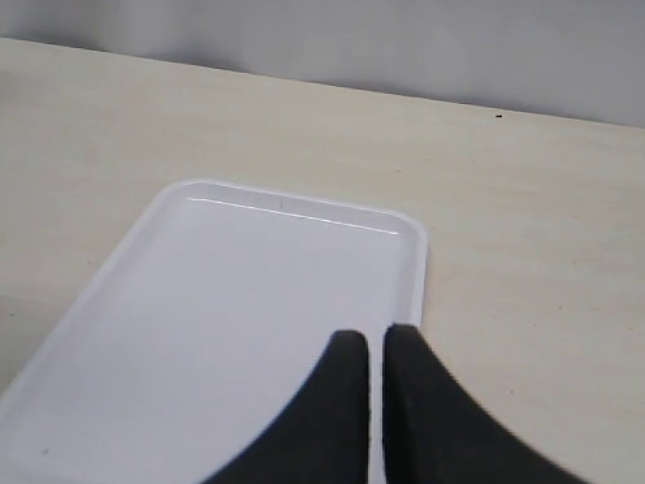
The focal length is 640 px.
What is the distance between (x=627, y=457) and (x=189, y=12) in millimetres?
577

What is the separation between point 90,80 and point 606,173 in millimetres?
512

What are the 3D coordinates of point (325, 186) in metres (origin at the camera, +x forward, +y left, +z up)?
(0.525, -0.003, 0.046)

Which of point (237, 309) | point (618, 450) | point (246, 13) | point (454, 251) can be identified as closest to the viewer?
point (618, 450)

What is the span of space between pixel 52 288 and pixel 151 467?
0.151 metres

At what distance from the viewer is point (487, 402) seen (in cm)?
35.5

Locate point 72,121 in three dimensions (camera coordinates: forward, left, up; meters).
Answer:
(0.585, 0.223, 0.108)

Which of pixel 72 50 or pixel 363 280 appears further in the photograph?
pixel 72 50

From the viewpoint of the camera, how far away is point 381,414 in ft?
0.373

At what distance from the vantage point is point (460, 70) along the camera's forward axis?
64.9cm

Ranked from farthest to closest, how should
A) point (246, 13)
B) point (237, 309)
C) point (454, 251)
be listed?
1. point (246, 13)
2. point (454, 251)
3. point (237, 309)

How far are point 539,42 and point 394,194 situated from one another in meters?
0.235

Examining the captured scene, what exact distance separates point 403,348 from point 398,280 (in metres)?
0.330

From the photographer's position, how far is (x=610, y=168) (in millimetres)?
588

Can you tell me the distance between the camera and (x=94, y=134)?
0.568 m

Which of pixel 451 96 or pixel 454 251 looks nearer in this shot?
pixel 454 251

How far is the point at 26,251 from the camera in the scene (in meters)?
0.432

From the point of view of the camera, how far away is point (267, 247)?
45.2 cm

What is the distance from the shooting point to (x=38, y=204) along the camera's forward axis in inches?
18.77

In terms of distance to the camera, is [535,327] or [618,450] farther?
[535,327]

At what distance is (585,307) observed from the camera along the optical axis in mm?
426

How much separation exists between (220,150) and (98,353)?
246mm

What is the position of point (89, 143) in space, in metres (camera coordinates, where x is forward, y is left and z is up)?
(0.554, 0.198, 0.084)
